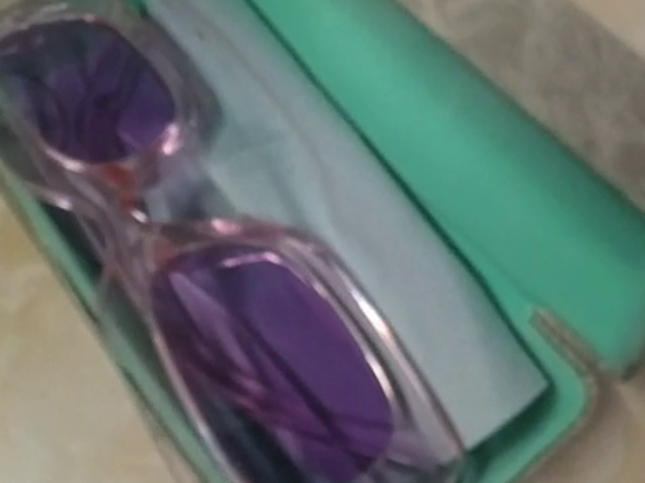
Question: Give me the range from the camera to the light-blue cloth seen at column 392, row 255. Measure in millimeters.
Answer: The depth is 156 millimetres.

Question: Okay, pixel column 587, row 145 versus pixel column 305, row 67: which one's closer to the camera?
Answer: pixel column 587, row 145

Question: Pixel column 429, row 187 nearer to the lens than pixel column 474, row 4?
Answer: nope

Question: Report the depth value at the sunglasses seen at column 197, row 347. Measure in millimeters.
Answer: Estimated at 149 millimetres.

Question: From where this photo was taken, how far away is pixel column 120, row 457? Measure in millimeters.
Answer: 165 millimetres.

